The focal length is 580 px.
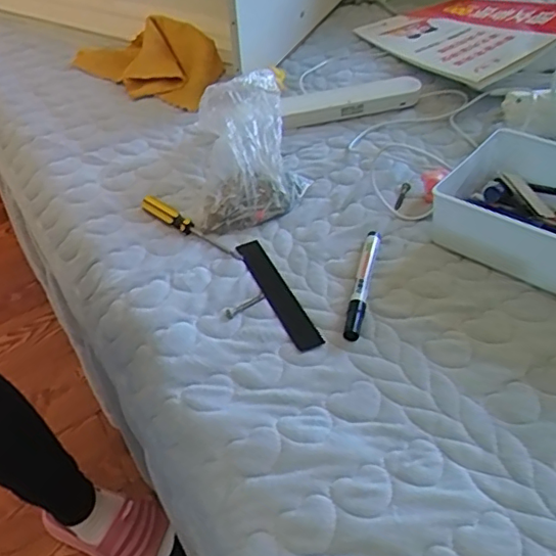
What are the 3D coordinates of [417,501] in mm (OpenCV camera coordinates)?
(91, 146, 380)

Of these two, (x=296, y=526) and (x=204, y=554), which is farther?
(x=204, y=554)

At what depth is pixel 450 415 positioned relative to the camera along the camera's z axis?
43.1 cm

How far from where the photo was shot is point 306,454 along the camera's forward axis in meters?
0.410

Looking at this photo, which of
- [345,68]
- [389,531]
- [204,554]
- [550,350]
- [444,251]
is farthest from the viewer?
[345,68]

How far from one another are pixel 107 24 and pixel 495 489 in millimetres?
916

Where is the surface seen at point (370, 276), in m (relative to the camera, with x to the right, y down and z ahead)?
(0.085, -0.001, 0.538)

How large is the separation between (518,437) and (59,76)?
2.529ft

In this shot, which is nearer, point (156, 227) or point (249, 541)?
point (249, 541)

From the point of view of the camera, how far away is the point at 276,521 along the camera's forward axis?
38.2cm

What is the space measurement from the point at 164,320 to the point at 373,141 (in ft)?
1.191

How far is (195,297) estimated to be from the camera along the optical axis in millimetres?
531

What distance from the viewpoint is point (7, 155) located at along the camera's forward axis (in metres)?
0.760

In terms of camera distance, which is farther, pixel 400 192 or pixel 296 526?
pixel 400 192

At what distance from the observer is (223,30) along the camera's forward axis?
34.01 inches

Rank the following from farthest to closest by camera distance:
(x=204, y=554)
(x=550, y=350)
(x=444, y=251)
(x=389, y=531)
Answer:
(x=444, y=251) → (x=550, y=350) → (x=204, y=554) → (x=389, y=531)

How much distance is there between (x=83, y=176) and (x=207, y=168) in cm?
14.8

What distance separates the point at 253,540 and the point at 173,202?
37.9 cm

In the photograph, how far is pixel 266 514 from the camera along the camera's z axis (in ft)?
1.269

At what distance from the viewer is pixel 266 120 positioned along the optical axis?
0.643 meters

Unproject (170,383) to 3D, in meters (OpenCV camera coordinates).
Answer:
(-0.086, 0.085, 0.466)

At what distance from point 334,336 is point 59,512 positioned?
485 mm

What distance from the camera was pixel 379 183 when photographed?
64.9 cm
